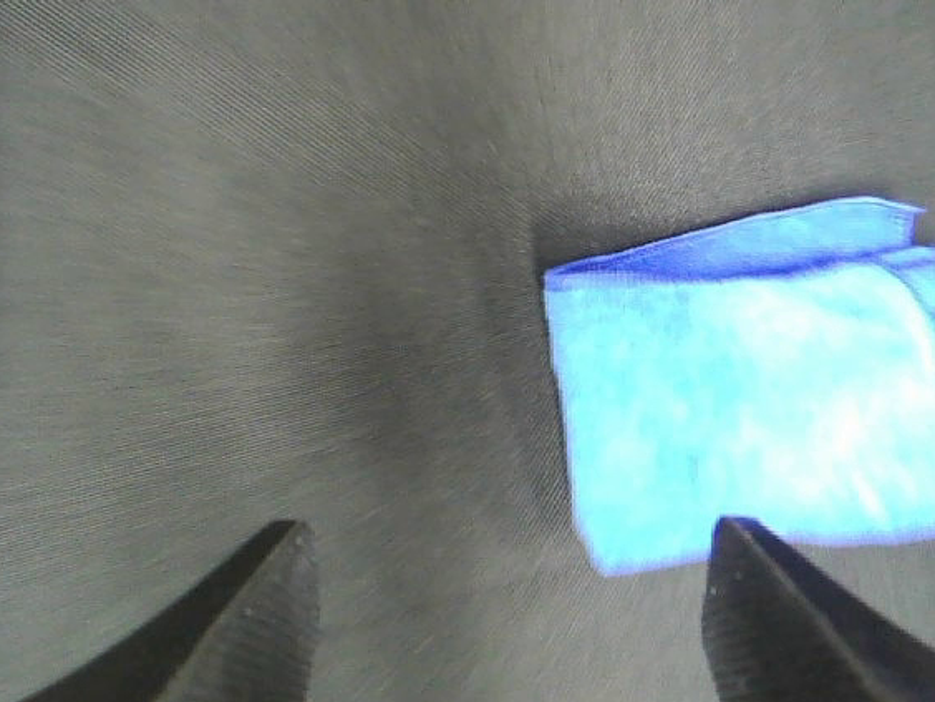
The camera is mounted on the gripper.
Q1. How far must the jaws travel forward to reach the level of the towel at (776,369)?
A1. Approximately 0.183m.

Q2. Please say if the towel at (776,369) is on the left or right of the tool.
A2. Right, as far as I can tell.

